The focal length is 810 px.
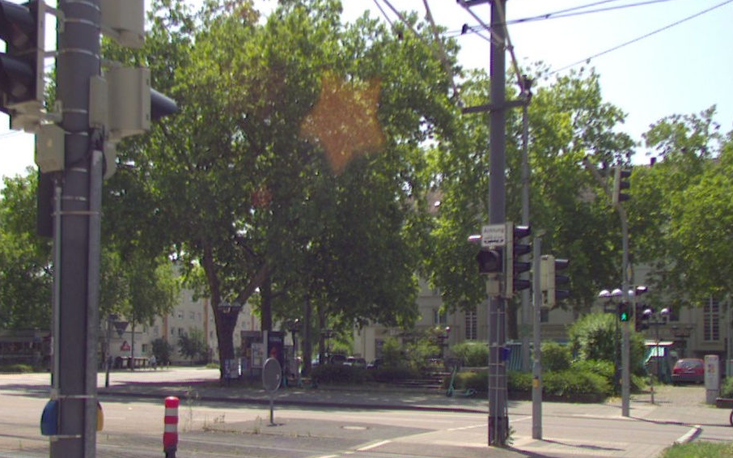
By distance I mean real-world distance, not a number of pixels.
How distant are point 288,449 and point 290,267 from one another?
64.5 ft

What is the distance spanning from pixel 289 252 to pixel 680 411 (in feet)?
48.4

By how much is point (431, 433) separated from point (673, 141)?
51680 millimetres

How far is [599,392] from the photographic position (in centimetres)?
2791

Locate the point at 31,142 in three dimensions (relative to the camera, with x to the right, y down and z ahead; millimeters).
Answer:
(-1825, -461, 4271)

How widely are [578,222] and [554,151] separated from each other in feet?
17.1

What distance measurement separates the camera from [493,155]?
57.5 metres

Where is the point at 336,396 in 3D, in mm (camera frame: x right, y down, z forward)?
(-1233, 6505, 31960)

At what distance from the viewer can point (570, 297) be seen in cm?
1479

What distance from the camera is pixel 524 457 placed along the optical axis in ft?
37.9

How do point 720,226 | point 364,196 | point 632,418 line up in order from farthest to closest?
point 720,226 > point 364,196 > point 632,418

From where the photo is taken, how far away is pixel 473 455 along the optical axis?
11.9 m

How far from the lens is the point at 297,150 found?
108 ft

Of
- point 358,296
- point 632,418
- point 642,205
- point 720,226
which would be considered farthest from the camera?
point 642,205

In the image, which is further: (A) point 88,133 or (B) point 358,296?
(B) point 358,296

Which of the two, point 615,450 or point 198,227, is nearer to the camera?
point 615,450

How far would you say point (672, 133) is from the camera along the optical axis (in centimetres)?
6017

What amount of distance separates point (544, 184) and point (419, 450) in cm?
4896

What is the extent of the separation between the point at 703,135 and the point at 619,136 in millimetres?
6758

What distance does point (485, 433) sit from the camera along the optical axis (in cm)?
1605

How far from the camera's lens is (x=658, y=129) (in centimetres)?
5980

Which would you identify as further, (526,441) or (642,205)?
(642,205)

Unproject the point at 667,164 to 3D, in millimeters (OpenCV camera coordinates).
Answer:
(20693, -4190, 60276)
